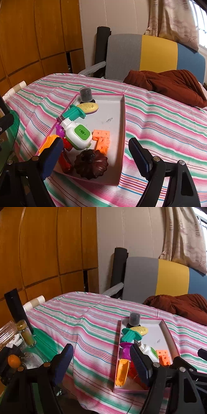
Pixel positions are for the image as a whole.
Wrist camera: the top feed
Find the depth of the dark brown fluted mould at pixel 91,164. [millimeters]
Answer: The dark brown fluted mould at pixel 91,164 sits about 141 millimeters away.
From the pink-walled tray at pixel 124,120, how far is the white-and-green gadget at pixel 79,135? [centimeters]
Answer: Somewhere around 12.8 centimeters.
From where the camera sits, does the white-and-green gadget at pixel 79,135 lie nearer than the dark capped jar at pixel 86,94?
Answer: yes
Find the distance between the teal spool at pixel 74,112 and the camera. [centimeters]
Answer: Maybe 28.3 centimeters.
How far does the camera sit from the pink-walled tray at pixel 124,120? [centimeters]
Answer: Approximately 25.9 centimeters.
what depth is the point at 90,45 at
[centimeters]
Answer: The point at 90,45 sits about 128.9 centimeters away.
